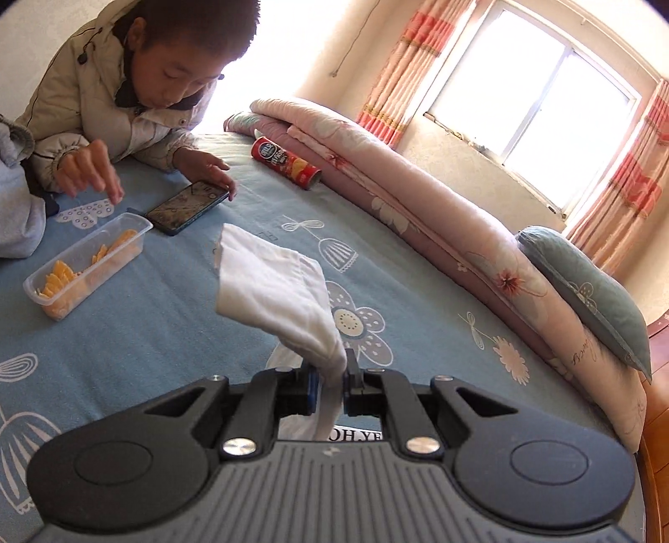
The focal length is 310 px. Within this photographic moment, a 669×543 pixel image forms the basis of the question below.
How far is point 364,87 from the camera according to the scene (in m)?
2.192

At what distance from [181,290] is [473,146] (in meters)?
2.392

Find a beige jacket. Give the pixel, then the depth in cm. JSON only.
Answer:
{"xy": [96, 96], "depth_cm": 31.9}

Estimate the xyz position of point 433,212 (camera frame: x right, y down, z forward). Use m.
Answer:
(0.285, -0.192, 0.820)

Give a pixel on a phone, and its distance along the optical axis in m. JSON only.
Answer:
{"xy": [188, 205], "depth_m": 0.486}

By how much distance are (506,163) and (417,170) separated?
176.6 cm

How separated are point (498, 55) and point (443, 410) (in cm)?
280.3

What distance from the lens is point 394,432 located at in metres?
0.066

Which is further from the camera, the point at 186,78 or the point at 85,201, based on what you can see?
the point at 85,201

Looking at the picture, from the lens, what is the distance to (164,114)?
1.464 feet

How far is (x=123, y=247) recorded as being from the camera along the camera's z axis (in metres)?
0.318

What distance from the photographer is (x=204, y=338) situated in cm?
33.8

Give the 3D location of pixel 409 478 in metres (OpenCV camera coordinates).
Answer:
(0.015, 0.038, 0.050)

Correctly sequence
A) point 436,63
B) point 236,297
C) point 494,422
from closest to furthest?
1. point 494,422
2. point 236,297
3. point 436,63

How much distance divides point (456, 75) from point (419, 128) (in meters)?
0.595

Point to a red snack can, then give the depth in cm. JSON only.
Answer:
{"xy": [287, 162], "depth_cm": 79.5}

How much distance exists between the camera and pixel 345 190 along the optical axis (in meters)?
0.910

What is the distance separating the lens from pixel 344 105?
91.65 inches

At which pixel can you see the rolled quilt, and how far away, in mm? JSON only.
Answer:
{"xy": [439, 217], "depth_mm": 814}

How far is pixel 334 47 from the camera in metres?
1.762

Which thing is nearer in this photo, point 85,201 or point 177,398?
point 177,398
